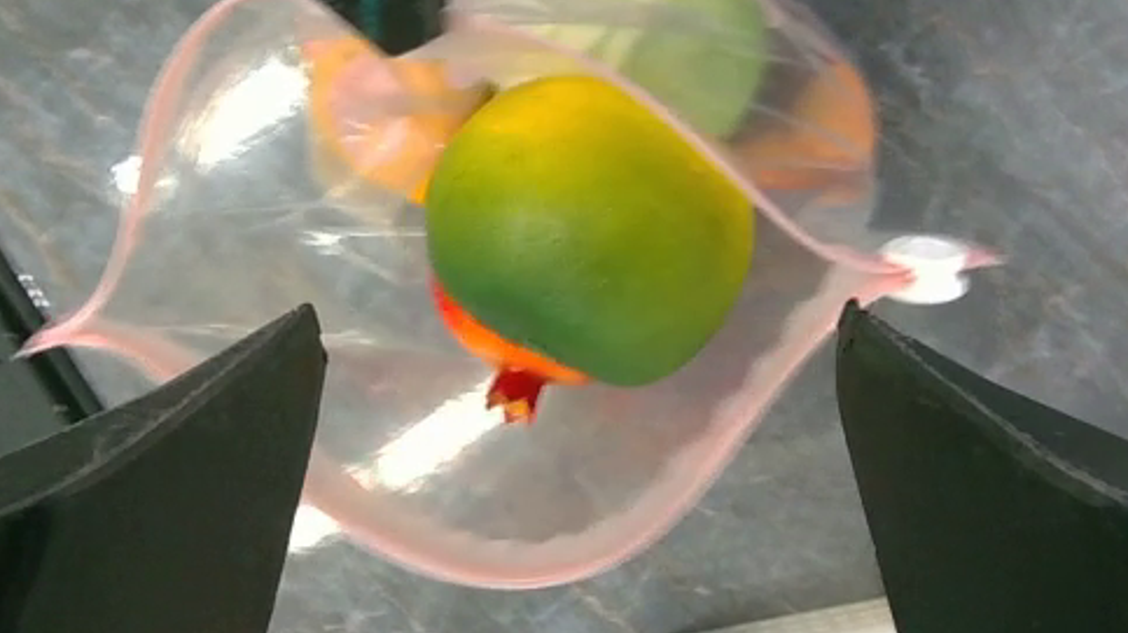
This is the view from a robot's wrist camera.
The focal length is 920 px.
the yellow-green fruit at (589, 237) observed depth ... 178 mm
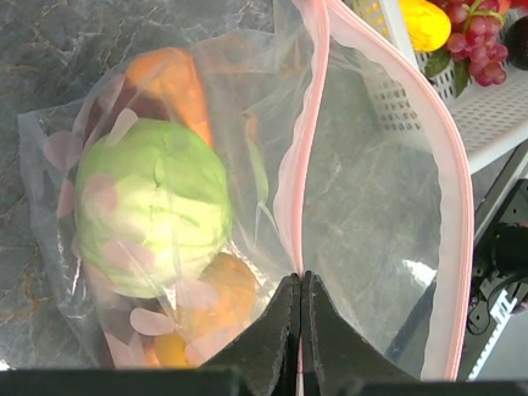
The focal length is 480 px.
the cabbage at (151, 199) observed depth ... 241 mm
